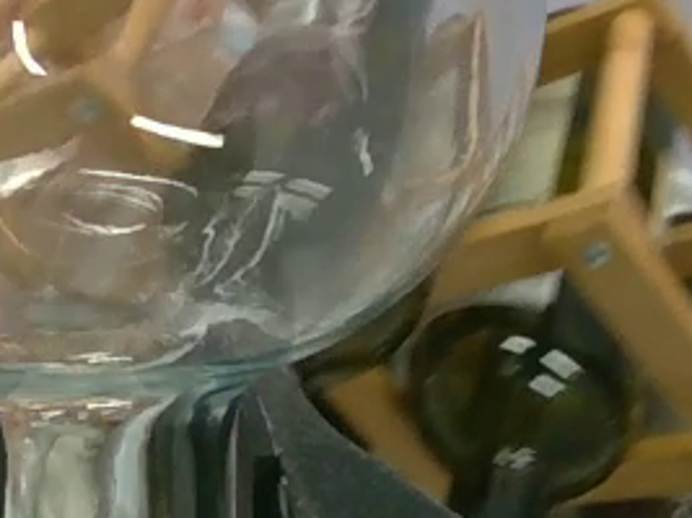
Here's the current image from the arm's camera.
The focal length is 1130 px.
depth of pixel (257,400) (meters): 0.116
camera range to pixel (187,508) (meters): 0.111
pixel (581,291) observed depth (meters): 0.333
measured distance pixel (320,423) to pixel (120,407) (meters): 0.020
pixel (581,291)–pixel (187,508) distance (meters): 0.236
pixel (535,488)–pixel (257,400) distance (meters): 0.245
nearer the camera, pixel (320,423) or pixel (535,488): pixel (320,423)
